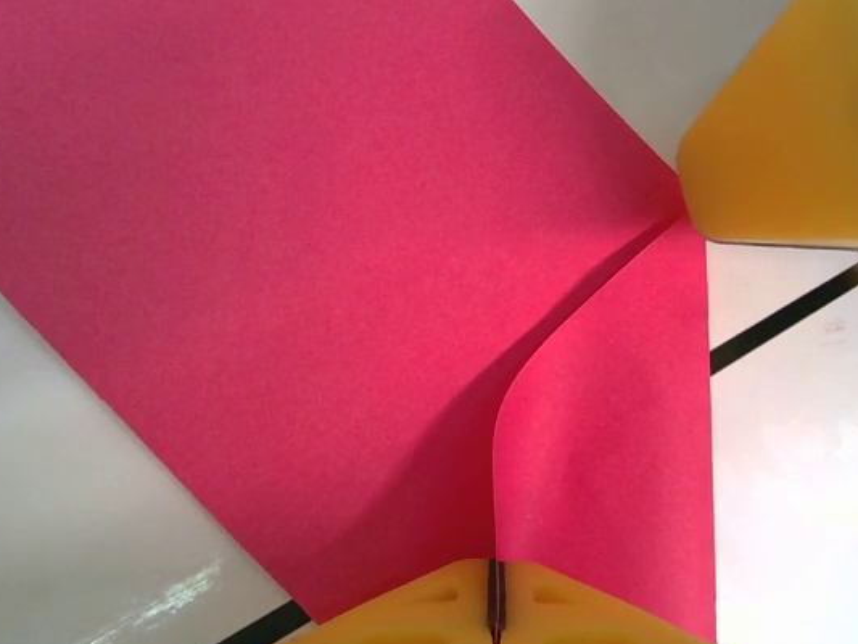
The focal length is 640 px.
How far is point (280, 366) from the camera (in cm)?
9.5
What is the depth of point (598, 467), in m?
0.101
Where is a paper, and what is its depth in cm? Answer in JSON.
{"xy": [295, 210], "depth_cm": 10.0}
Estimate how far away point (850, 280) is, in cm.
12.7
